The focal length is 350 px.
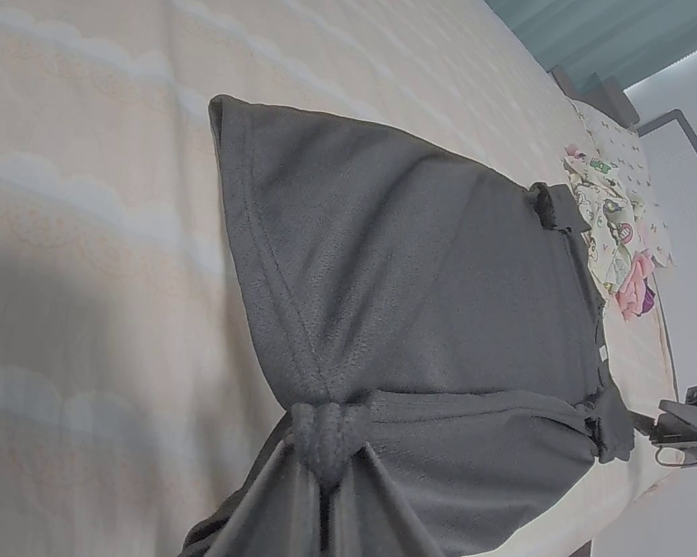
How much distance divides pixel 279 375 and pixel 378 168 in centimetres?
14.0

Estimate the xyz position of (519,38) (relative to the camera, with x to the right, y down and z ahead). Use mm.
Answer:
(843, -1137, 1390)

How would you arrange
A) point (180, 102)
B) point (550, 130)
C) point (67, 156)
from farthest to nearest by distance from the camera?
point (550, 130), point (180, 102), point (67, 156)

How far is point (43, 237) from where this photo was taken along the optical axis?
101 millimetres

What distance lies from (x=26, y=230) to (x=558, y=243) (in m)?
0.532

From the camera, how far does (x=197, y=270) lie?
0.455 ft

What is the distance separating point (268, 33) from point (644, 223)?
2.588 ft

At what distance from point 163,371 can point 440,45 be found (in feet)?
1.682

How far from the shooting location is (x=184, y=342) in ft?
0.418

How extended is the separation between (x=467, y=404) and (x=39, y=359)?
0.706 feet

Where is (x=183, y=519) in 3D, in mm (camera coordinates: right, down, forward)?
(-59, 90, 107)

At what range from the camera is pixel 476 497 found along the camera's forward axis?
191 mm

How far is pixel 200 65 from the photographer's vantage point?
0.548ft

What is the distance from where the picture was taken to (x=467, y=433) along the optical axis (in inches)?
7.96

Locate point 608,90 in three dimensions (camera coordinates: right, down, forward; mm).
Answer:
(1384, -957, 1466)

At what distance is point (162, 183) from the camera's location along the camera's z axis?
137mm

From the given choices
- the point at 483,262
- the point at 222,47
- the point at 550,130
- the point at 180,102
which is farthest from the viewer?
the point at 550,130

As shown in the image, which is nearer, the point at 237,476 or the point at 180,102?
the point at 237,476

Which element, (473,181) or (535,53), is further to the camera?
(535,53)

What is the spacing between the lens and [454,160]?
0.288 m

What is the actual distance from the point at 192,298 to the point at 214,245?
2.6 centimetres

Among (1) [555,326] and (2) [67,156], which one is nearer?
(2) [67,156]

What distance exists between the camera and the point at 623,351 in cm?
59.2
